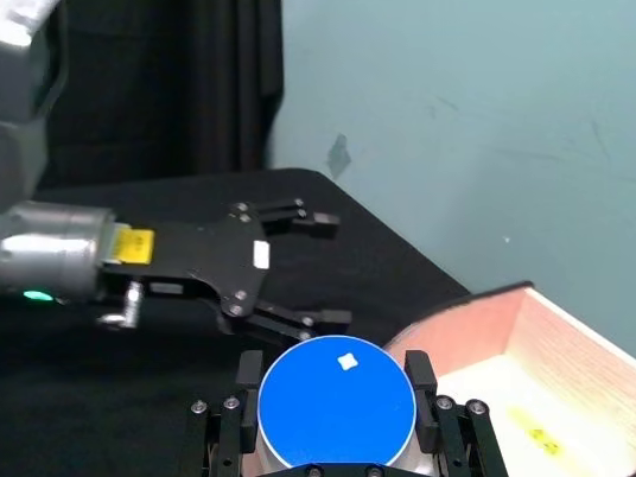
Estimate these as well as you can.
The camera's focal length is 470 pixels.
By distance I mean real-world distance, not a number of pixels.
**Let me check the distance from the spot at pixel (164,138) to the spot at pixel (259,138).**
The distance is about 7.3 in.

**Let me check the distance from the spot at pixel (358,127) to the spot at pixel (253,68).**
The distance is about 11.6 in.

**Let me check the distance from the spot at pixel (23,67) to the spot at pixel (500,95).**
The distance is about 16.2 in.

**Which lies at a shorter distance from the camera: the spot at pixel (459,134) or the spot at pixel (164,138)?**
The spot at pixel (459,134) is the nearer one.

